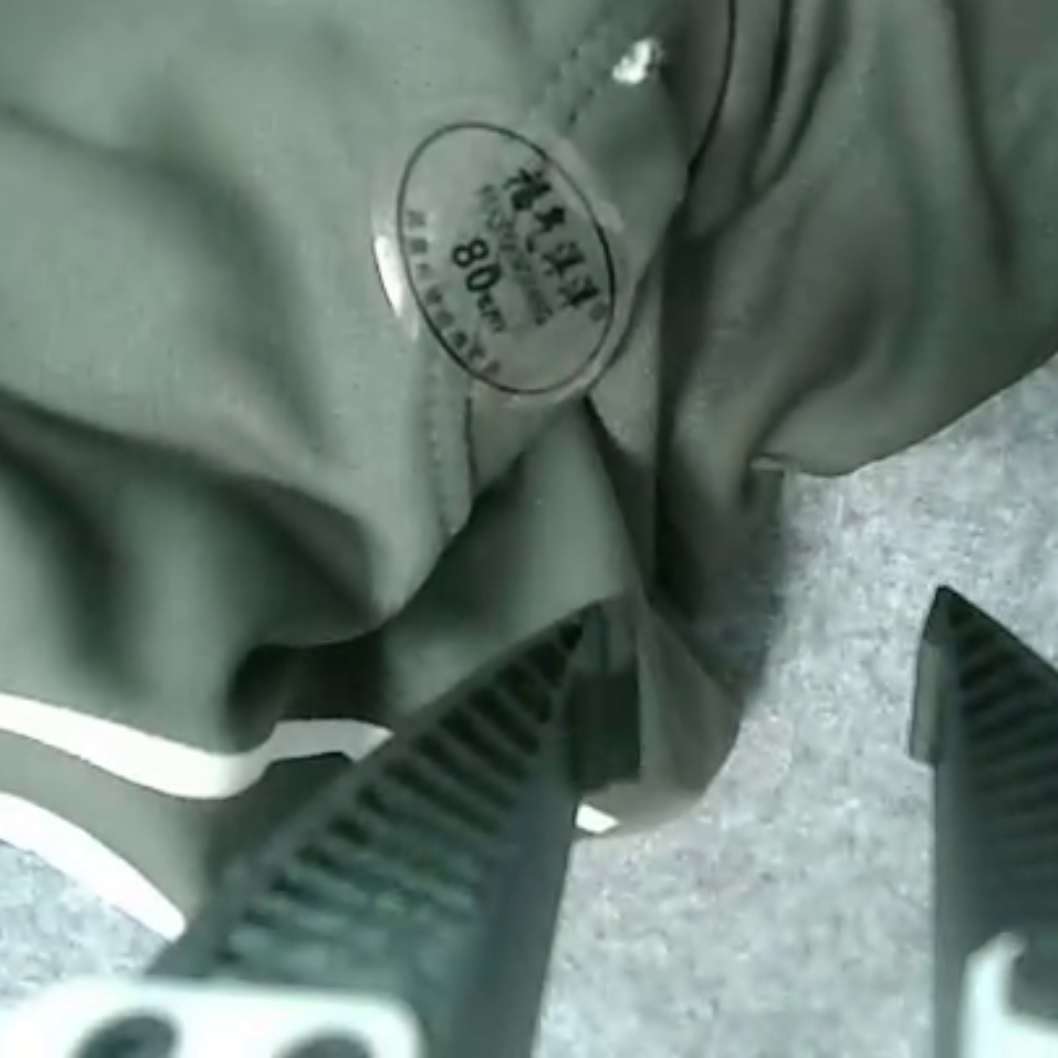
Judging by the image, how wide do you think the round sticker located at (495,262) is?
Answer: Around 2 cm across.
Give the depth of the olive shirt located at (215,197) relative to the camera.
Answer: The olive shirt located at (215,197) sits about 12 cm away.
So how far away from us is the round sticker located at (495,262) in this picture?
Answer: It's 13 cm away.
